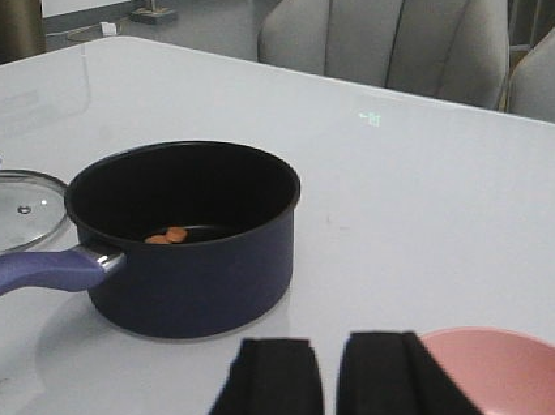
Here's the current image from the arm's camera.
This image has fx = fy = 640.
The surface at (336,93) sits 0.944 metres from the camera.
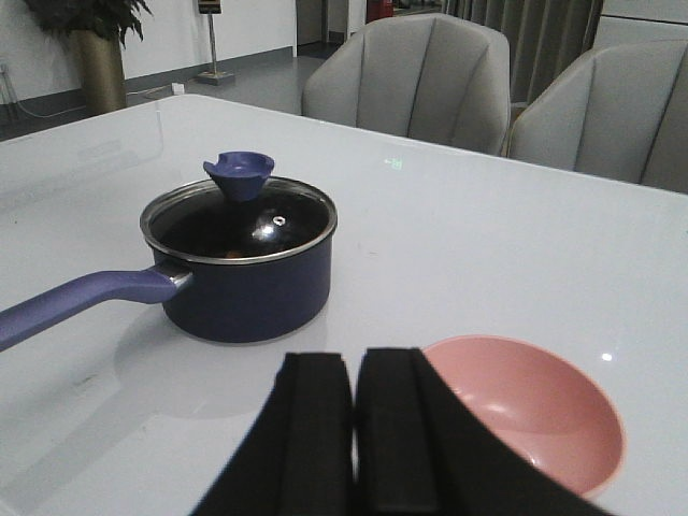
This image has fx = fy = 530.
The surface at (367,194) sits 0.745 metres from the camera.
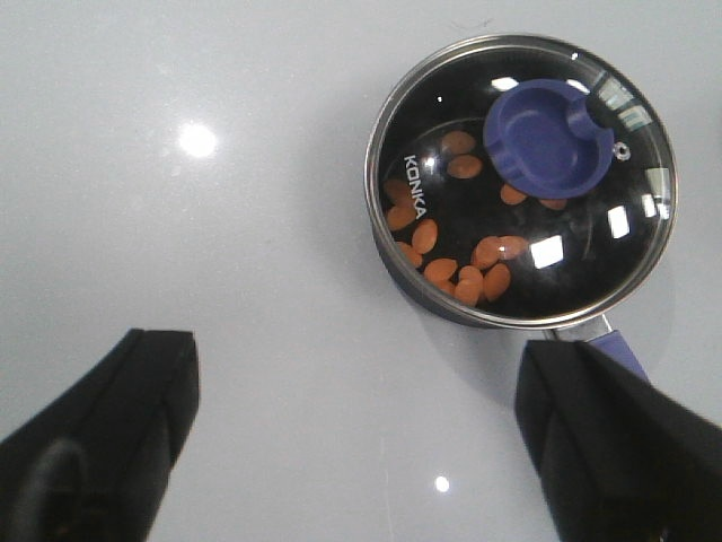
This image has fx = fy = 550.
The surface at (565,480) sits 0.085 metres from the camera.
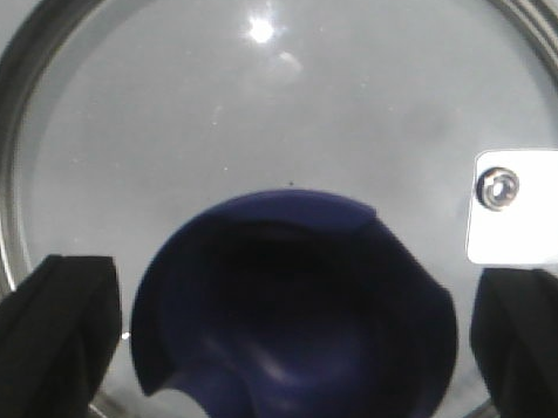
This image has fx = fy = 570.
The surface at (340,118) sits 0.155 metres from the camera.
